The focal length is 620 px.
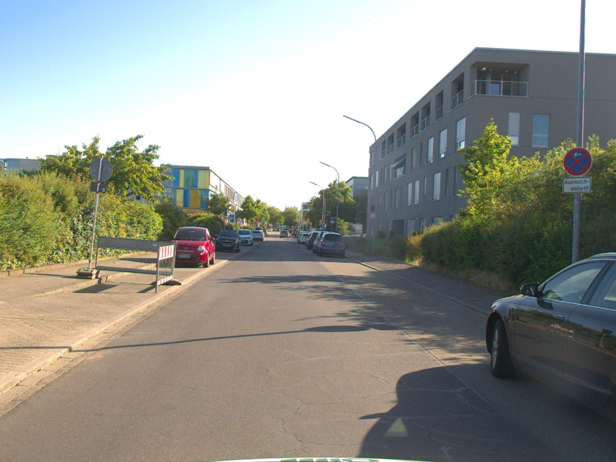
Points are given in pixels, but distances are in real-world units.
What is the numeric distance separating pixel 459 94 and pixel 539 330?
1924 inches

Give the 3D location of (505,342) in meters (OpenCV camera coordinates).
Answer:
(2.17, 1.17, 6.89)

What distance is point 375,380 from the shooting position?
6.52 metres

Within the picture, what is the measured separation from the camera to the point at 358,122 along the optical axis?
139 feet

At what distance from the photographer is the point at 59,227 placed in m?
18.1

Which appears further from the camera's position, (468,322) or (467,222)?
(467,222)

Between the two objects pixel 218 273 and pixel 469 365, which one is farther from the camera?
pixel 218 273

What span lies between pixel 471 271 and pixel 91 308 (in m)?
14.2

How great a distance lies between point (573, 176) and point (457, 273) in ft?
32.1

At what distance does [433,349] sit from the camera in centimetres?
843

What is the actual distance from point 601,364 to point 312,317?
6.46 meters

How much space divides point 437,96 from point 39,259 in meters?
49.1

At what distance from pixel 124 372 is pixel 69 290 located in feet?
24.0

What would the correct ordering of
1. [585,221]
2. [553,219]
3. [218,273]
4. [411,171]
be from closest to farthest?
1. [585,221]
2. [553,219]
3. [218,273]
4. [411,171]

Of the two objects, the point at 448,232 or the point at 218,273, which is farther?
the point at 448,232

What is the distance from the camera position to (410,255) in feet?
115

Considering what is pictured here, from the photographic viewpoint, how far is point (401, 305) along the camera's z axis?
1379 centimetres

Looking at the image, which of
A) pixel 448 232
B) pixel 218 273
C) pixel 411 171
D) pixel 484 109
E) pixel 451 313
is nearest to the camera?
pixel 451 313

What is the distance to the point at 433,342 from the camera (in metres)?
9.05

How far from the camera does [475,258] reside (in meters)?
21.4

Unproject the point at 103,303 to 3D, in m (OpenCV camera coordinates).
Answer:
(-3.83, 1.30, 11.60)

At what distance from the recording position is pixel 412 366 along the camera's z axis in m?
7.36

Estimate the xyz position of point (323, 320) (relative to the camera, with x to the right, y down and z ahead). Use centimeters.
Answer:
(27, 146, 1069)
